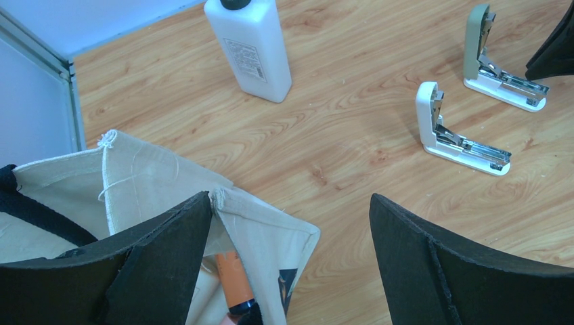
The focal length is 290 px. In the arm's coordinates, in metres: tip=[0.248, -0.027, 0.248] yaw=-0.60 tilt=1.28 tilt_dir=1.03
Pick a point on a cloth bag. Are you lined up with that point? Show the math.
Cloth bag: at (112, 185)
Spot straight below the gripper: (319, 250)
Offset right in the image ≈ -0.085 m
Offset up in the image ≈ 0.005 m
Image right, in the arm's axes = (cos(yaw), sin(yaw)) = (cos(-0.60), sin(-0.60)) = (0.825, -0.565)
Image up, in the arm's axes = (-sin(yaw), cos(yaw)) = (0.565, 0.825)
Move = offset right × image right + offset up × image up = -0.085 × (0.825, -0.565) + 0.005 × (0.565, 0.825) = (-0.067, 0.052) m
New position = tip + move = (0.248, -0.027) + (-0.067, 0.052) = (0.181, 0.025) m
Length of the move = √((-0.067)² + 0.052²) = 0.085 m
Lined up (within 0.02 m)? 0.085 ≥ 0.02, so no
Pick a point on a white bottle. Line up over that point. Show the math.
White bottle: at (244, 19)
Spot straight below the gripper: (319, 250)
Offset right in the image ≈ -0.065 m
Offset up in the image ≈ 0.223 m
Image right, in the arm's axes = (cos(yaw), sin(yaw)) = (cos(-0.60), sin(-0.60)) = (0.825, -0.565)
Image up, in the arm's axes = (-sin(yaw), cos(yaw)) = (0.565, 0.825)
Move = offset right × image right + offset up × image up = -0.065 × (0.825, -0.565) + 0.223 × (0.565, 0.825) = (0.072, 0.221) m
New position = tip + move = (0.248, -0.027) + (0.072, 0.221) = (0.320, 0.194) m
Length of the move = √(0.072² + 0.221²) = 0.232 m
Lined up to begin with (within 0.02 m)? 0.232 ≥ 0.02, so no
